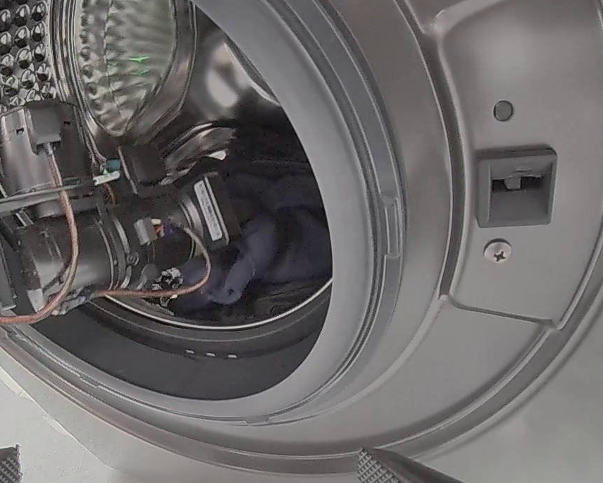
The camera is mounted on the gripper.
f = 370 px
1. How much extra distance from the camera does the point at (279, 281) have compared with the point at (390, 266), in mm? Just the number.
173
2. From the camera, how far is the point at (420, 6), in mm? Just the number.
81
3. Which is the far one, the point at (230, 382) or the point at (428, 99)?
point at (230, 382)
4. Does the point at (200, 39) appear closer to the camera than the point at (108, 225) in this picture?
No
5. How much is the distance from the point at (230, 382) to the point at (428, 99), in mm? Just the number.
211
6. What is the true 3D distance from the point at (390, 266) to the point at (279, 281), in mm? Just the number.
180
